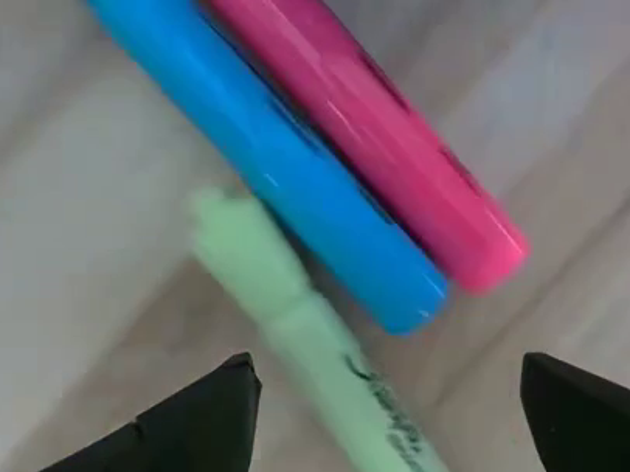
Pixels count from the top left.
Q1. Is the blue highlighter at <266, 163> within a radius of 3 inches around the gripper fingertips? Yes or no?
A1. Yes

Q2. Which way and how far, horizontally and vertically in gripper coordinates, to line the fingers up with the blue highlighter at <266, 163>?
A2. The in-plane displacement from the gripper axis to the blue highlighter at <266, 163> amounts to 25 millimeters to the left and 44 millimeters up.

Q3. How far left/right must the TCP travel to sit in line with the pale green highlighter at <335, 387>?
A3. For the pale green highlighter at <335, 387>: 11 millimeters to the left.

